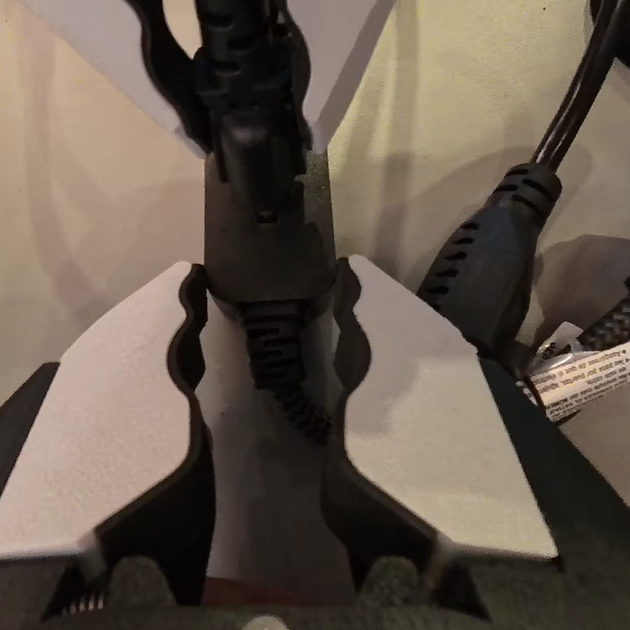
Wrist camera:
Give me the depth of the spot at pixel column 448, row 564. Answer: roughly 64 millimeters
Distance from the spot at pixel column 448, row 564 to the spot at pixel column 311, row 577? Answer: roughly 88 millimeters
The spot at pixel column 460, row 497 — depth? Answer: roughly 70 millimeters
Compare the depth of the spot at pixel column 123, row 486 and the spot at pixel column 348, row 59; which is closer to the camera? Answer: the spot at pixel column 123, row 486
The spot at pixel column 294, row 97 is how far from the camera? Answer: roughly 106 millimeters
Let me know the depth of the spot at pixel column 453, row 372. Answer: roughly 92 millimeters
